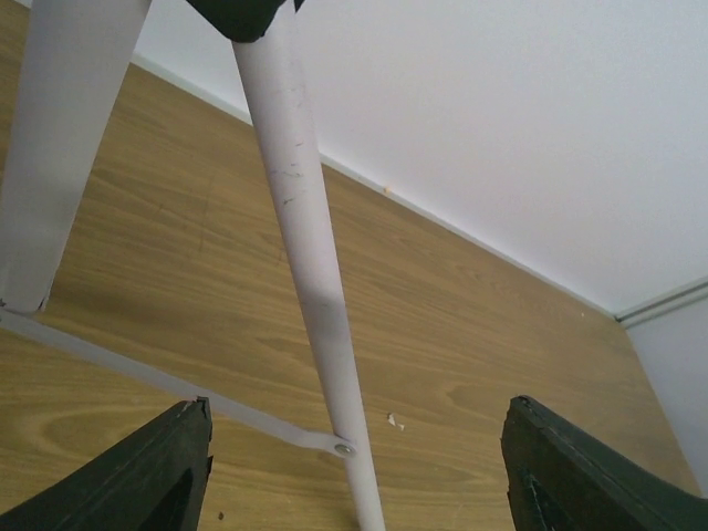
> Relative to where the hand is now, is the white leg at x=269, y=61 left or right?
left
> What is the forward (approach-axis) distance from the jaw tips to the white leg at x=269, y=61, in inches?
approximately 0.7 inches
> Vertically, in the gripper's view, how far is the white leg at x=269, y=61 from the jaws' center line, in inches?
up 2.8 inches
